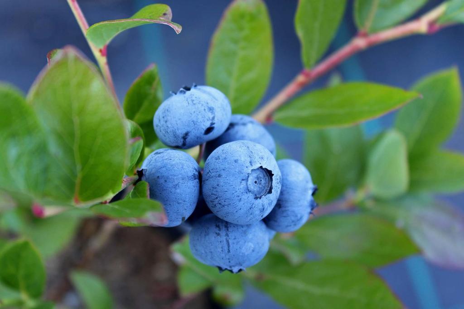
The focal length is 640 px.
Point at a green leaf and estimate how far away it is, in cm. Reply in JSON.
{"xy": [76, 133], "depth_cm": 11.3}
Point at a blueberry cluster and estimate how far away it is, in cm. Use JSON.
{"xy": [224, 179], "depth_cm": 11.9}
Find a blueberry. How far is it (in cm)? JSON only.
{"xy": [240, 182], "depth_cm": 11.9}
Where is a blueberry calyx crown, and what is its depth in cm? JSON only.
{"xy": [260, 182], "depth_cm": 12.1}
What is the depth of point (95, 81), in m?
0.107
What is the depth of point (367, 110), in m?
0.165
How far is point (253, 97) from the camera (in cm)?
18.0
